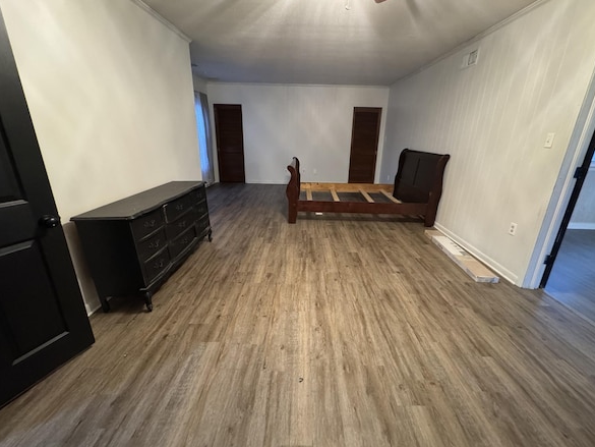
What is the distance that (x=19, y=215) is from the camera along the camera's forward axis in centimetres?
126

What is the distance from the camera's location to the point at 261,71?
486 cm

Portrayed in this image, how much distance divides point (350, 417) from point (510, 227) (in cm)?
232

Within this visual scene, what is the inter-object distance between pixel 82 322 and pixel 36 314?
28cm

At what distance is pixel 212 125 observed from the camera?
645 cm

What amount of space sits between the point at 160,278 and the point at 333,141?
5461 mm

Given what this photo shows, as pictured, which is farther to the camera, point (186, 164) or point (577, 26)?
point (186, 164)

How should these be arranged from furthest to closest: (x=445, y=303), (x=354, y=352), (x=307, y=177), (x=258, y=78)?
(x=307, y=177), (x=258, y=78), (x=445, y=303), (x=354, y=352)

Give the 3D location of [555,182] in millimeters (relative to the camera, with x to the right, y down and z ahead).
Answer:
(2098, -331, 1952)

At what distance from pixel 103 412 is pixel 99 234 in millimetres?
1078

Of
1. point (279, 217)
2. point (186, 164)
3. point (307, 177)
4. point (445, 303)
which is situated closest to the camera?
point (445, 303)

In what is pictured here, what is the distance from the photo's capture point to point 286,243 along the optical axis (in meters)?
3.22

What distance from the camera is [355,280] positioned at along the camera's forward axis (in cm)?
242

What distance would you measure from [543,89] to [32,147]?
3.58 metres

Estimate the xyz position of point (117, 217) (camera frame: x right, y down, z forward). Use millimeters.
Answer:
(-1200, -43, 1732)

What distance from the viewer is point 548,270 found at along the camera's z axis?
2.17 m

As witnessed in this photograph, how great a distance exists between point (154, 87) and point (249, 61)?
2087 mm

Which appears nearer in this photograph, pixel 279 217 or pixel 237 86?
pixel 279 217

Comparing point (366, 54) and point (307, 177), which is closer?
point (366, 54)

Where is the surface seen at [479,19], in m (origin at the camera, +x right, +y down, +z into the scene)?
(1.82, -2.03, 2.41)

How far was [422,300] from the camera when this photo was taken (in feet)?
6.93

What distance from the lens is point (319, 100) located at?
20.1 feet

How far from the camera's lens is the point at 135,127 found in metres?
2.37
